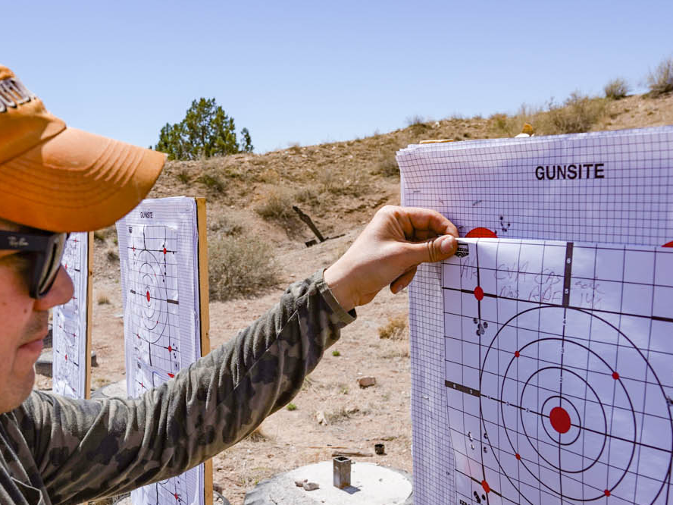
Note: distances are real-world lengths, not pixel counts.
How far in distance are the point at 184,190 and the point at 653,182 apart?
20.2 metres

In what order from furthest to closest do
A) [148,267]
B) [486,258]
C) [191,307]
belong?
[148,267], [191,307], [486,258]

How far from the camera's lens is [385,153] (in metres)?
24.6

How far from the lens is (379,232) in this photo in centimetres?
157

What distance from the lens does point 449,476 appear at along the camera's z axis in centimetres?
156

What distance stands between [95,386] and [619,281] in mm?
7128

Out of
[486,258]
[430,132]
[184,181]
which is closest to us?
[486,258]

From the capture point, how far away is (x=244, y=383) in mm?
1556

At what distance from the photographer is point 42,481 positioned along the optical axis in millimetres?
1362

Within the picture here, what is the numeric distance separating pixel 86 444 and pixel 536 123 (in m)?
22.7

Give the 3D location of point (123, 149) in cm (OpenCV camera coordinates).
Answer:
(-31, -15, 113)

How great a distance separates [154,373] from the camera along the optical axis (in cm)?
279

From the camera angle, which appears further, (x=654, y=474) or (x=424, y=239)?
(x=424, y=239)

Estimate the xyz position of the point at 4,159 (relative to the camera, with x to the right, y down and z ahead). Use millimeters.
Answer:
(-406, -116, 922)

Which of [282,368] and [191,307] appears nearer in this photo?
[282,368]

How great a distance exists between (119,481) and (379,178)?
2171cm

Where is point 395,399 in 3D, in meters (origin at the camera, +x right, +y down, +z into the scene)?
(0.50, 1.33, 7.15)

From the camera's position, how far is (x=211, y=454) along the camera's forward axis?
1.64 metres

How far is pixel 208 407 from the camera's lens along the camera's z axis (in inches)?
60.7

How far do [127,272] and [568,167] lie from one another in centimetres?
213

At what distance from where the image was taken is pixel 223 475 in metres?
5.73

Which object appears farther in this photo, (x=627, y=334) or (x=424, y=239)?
(x=424, y=239)

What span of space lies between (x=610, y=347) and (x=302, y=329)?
559mm
